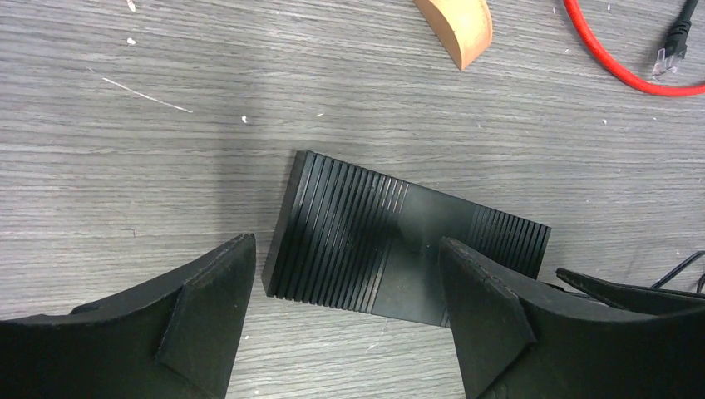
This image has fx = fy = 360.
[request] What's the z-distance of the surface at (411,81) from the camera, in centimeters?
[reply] Close to 19.0 centimeters.
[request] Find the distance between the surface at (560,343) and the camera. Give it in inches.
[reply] It's 2.5 inches away.
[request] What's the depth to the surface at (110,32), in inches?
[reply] About 5.9 inches from the camera.
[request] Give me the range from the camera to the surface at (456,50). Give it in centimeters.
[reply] Estimated at 18.9 centimeters.
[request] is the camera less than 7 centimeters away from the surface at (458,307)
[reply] no
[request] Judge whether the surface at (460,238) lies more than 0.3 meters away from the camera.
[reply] no
